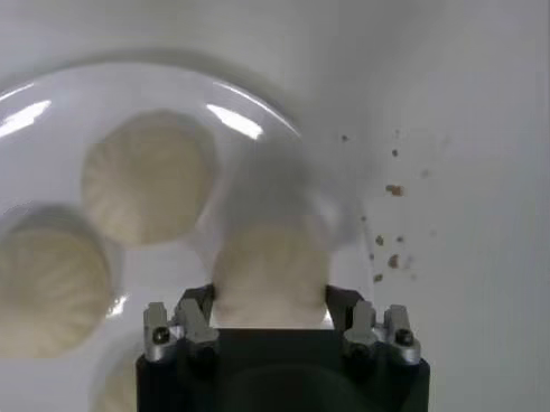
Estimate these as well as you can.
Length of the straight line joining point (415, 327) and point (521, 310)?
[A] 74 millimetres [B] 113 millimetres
B
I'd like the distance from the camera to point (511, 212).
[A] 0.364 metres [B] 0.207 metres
A
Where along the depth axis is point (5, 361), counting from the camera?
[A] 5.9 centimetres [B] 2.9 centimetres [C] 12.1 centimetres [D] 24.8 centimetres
D
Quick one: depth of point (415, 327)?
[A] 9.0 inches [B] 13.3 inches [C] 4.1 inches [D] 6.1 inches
B
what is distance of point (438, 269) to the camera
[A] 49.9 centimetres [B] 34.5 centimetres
B
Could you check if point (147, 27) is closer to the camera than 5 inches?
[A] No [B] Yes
A
